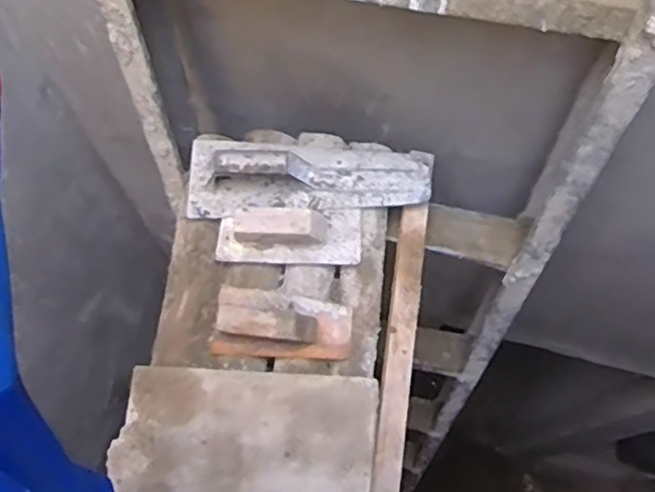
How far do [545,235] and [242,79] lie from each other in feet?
1.461

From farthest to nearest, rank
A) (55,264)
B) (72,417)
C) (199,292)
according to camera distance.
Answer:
(72,417) > (55,264) > (199,292)

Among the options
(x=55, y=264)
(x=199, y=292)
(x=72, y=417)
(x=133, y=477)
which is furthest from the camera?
(x=72, y=417)

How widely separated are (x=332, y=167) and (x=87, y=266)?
2.187ft

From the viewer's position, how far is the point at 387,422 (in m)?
0.768

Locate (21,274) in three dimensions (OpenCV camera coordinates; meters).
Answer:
(-0.490, 0.046, 1.041)

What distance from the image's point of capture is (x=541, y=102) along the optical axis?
77.1cm

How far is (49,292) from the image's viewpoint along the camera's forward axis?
1143mm

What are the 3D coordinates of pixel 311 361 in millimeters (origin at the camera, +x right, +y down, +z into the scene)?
(-19, 138, 775)

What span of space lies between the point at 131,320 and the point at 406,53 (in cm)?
98.7

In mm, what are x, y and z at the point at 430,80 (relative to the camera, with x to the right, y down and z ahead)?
(127, -204, 801)

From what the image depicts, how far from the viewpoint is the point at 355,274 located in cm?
79.3

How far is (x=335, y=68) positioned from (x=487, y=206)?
318 mm

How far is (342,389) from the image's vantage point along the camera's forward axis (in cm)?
74.1

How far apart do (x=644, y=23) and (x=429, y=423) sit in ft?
3.855

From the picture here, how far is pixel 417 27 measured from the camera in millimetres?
730

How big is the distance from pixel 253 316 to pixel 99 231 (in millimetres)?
662

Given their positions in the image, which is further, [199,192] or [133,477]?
[199,192]

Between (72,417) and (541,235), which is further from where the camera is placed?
(72,417)

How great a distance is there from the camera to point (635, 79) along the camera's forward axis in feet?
1.776

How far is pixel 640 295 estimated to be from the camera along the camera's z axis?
1253 mm

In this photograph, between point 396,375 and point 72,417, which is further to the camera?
point 72,417

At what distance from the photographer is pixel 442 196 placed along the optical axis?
95.4cm
